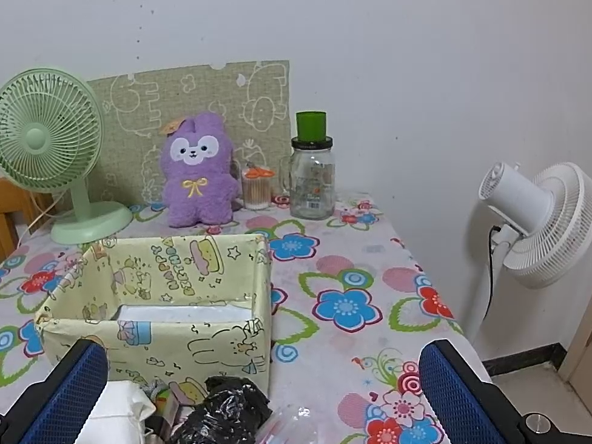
Seen through the back of a slide of this image, which side holds the green desk fan located at (45, 125), right or left?
right

For a viewer looking at a mirror reflection of this photo, which item sits on the left-hand side, the white fan located at (551, 216) or the green desk fan located at (45, 125)?
the white fan

Which of the image's two halves, left or right, should you print if you want the purple plush out of the print?
right

After turning this image a quarter turn clockwise, is the white fan located at (551, 216) above or below the purple plush?
below

